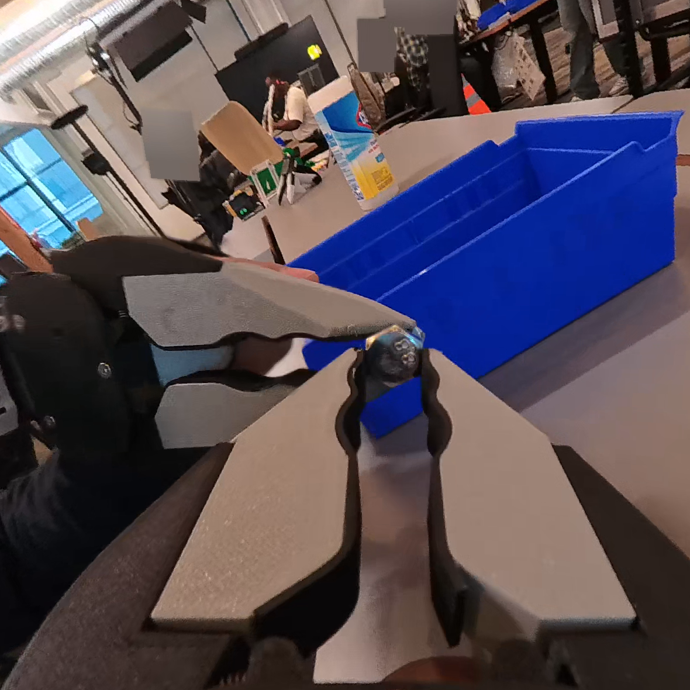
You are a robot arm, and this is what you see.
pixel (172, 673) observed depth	55 millimeters
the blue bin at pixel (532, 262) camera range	313 millimeters
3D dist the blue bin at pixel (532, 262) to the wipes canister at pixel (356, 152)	673 millimeters
